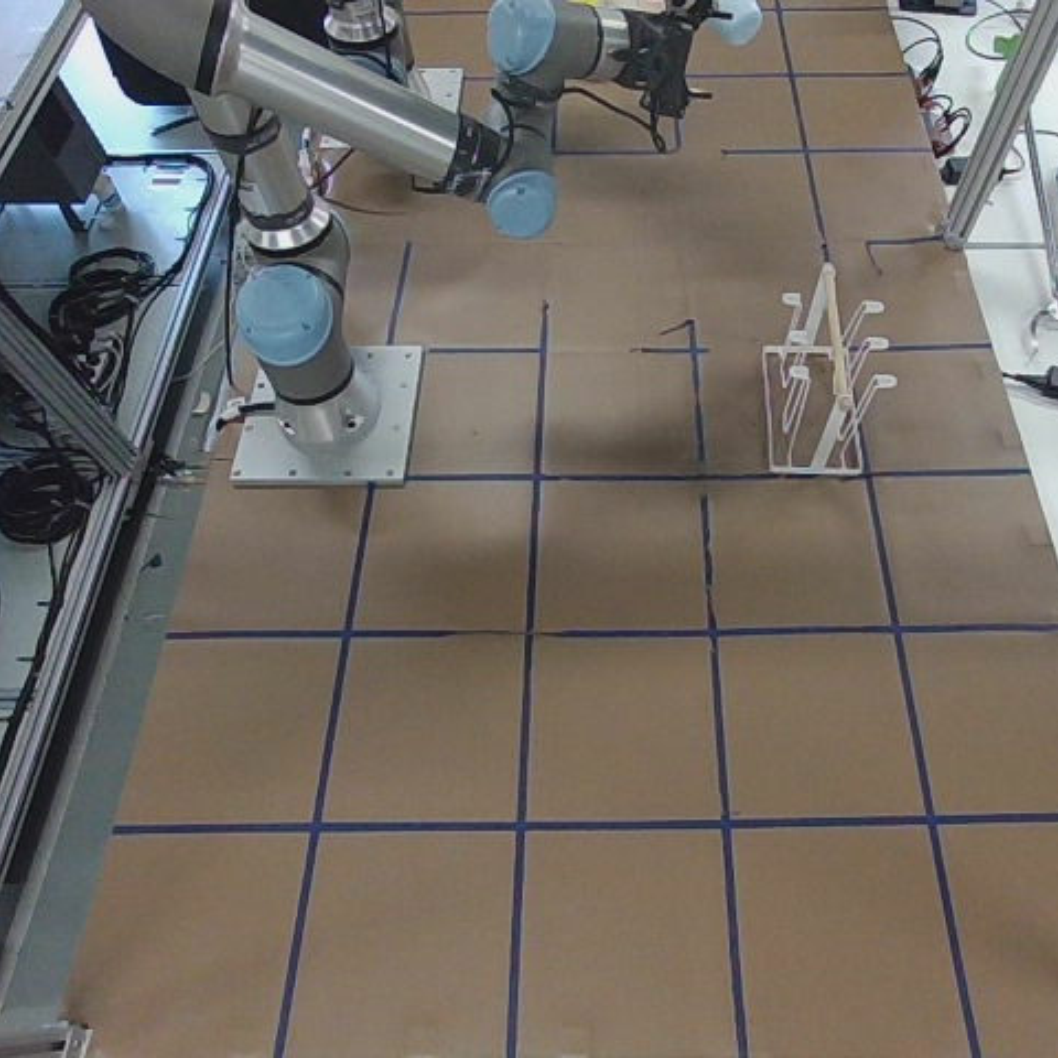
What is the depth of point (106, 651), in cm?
190.3
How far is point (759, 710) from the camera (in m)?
1.01
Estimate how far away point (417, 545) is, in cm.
113.1
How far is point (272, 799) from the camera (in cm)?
96.2
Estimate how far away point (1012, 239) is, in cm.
151.9
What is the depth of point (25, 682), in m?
1.71
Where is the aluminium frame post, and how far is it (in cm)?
(1045, 42), 109.9 cm
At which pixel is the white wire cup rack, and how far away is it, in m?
(810, 426), 1.202 m
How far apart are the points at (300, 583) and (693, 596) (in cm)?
52.9
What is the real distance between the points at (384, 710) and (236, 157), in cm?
68.7
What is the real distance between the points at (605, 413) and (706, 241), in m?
0.41
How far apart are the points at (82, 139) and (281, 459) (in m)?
1.75
